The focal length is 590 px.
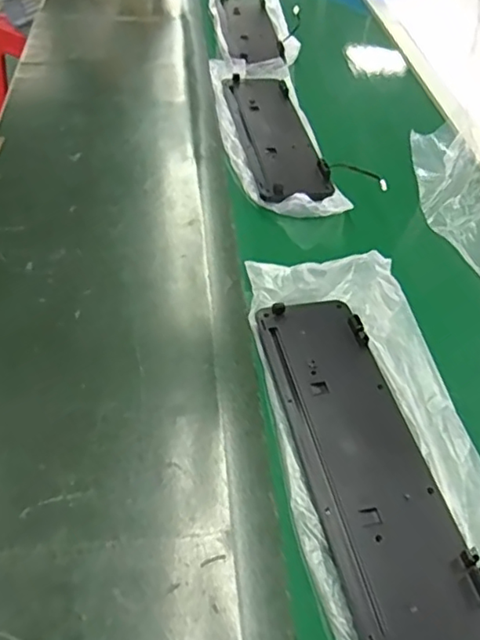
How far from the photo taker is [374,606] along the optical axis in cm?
44.2

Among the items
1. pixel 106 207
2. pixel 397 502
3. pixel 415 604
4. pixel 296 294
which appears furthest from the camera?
pixel 106 207

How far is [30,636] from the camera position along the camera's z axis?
1.407ft

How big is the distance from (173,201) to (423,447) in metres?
0.44

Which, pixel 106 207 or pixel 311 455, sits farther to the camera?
pixel 106 207

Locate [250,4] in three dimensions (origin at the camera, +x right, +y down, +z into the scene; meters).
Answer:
(0.023, -0.679, 1.237)

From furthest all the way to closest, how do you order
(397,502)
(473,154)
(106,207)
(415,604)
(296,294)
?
(473,154) → (106,207) → (296,294) → (397,502) → (415,604)

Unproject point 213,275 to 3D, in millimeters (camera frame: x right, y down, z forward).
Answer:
(-31, -52, 691)

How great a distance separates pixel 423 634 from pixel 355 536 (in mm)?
81

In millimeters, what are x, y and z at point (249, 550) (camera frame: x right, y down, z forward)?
(7, 183, 479)

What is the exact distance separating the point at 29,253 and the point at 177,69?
0.52 meters

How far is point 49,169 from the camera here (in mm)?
813

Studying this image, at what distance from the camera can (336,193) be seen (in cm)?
77.3

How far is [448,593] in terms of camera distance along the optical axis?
45.0 centimetres

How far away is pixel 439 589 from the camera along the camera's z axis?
1.480ft

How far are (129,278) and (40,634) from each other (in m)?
0.36

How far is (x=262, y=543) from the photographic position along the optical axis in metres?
0.48

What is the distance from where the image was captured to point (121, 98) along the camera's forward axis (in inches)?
37.82

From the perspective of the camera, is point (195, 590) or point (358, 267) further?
point (358, 267)

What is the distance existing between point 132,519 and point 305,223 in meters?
0.45

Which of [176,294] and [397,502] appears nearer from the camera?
[397,502]

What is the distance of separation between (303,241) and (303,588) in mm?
443

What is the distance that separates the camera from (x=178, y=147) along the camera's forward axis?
864mm
